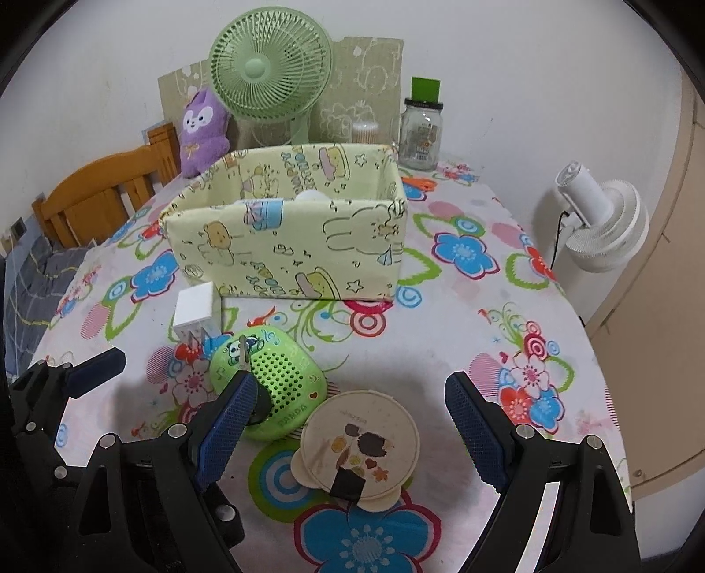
Of the pair the round cream disc at (x=359, y=450) and the green perforated speaker at (x=273, y=388), the one farther out is the green perforated speaker.
The segment joining the round cream disc at (x=359, y=450) and the floral tablecloth at (x=441, y=353) has a length of 3.9 inches.
The distance from the yellow-green box at (x=287, y=247) to the surface at (x=244, y=500) is 7.0 inches.
The estimated distance from the green perforated speaker at (x=273, y=388) to the white charger at (x=196, y=313) is 3.6 inches.
By my estimate, the yellow-green box at (x=287, y=247) is 7.5 inches from the camera.
In the real scene, the surface at (x=243, y=284) and the surface at (x=153, y=374) are separated by 4.6 inches, point to point.
